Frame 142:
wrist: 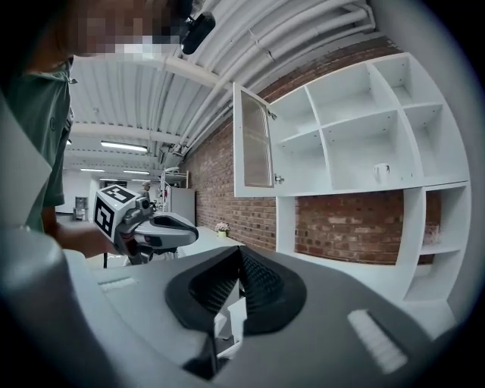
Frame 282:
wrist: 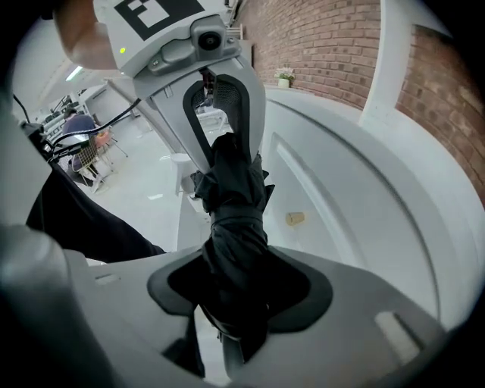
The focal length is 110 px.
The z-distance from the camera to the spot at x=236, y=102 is 111 millimetres.
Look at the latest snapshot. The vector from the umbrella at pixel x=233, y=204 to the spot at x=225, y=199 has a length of 10 millimetres.
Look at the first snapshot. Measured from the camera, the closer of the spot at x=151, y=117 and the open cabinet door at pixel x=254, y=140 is the open cabinet door at pixel x=254, y=140.
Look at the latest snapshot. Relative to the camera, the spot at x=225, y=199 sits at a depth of 108 millimetres.
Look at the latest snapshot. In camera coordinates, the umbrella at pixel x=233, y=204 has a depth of 108 millimetres.
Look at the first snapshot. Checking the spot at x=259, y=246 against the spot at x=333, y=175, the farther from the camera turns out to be the spot at x=259, y=246.
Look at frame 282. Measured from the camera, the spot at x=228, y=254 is 87 millimetres away.
